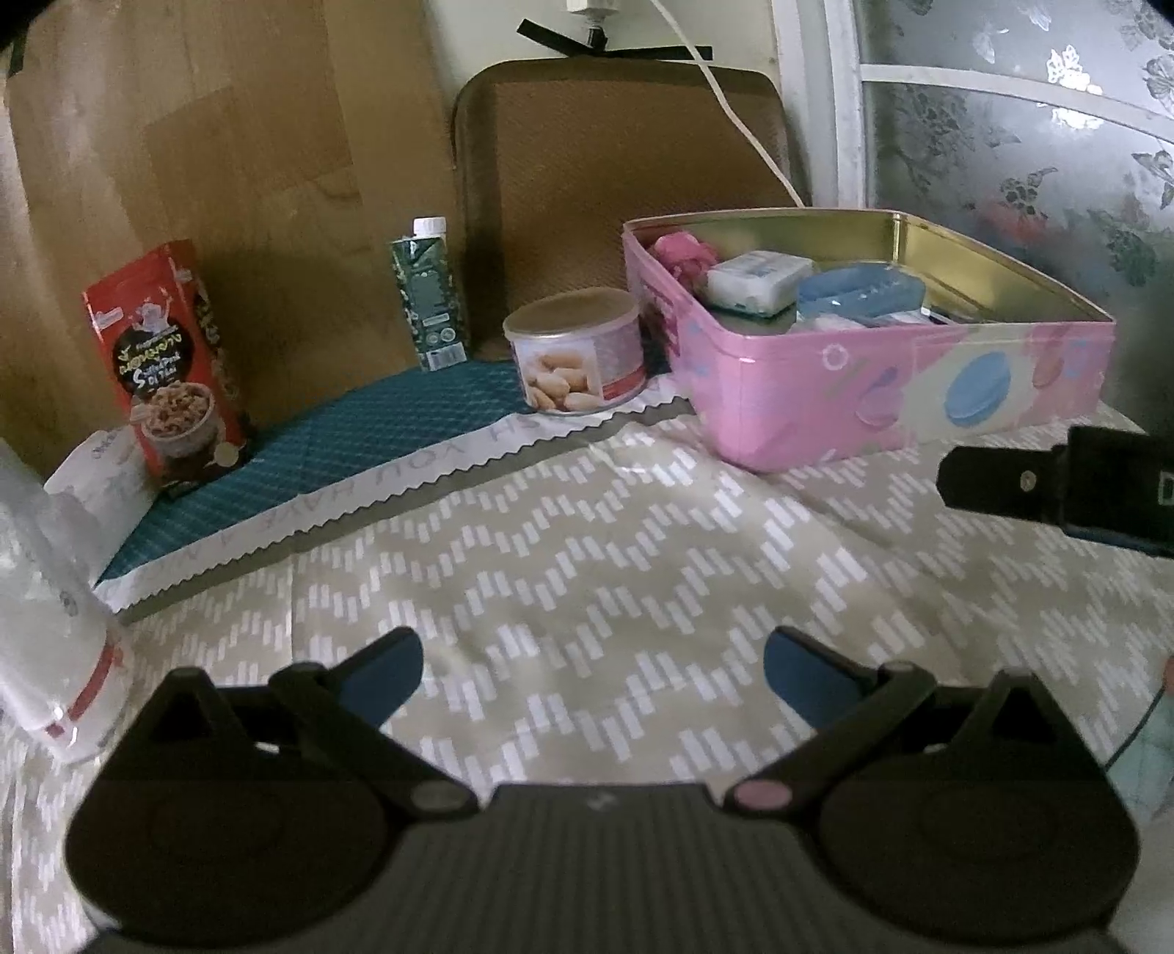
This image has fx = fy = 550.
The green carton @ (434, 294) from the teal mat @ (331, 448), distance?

Roughly 6.0 inches.

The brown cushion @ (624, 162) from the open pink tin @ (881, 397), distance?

Roughly 14.0 inches.

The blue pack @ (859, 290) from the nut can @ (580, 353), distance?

Roughly 8.6 inches.

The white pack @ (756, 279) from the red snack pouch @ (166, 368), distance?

Roughly 17.6 inches.

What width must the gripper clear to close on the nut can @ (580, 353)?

Roughly 3.0 inches.

